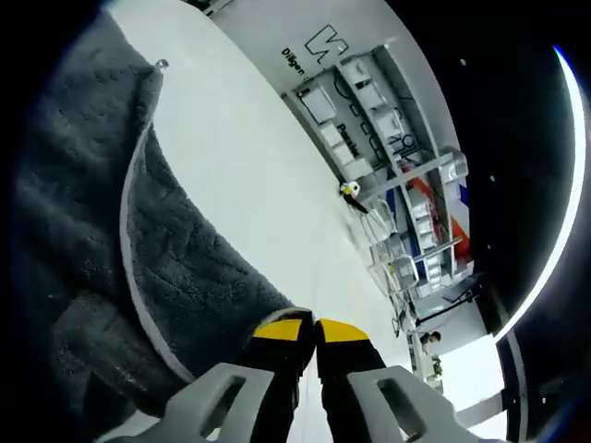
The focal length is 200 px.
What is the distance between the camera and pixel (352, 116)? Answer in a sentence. From where the picture was taken, pixel (352, 116) is about 2.19 metres away.
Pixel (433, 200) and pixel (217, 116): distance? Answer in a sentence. The Euclidean distance from pixel (433, 200) to pixel (217, 116) measures 3.42 metres.
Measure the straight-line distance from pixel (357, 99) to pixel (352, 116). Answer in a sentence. Going straight from pixel (357, 99) to pixel (352, 116) covers 0.58 metres.
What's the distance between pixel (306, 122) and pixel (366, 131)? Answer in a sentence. From pixel (306, 122) to pixel (366, 131) it is 0.81 metres.
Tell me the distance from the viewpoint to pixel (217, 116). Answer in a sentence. The distance between the lens and pixel (217, 116) is 0.25 metres.
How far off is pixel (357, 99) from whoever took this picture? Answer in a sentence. Pixel (357, 99) sits 1.62 metres from the camera.
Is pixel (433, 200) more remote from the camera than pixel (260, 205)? Yes
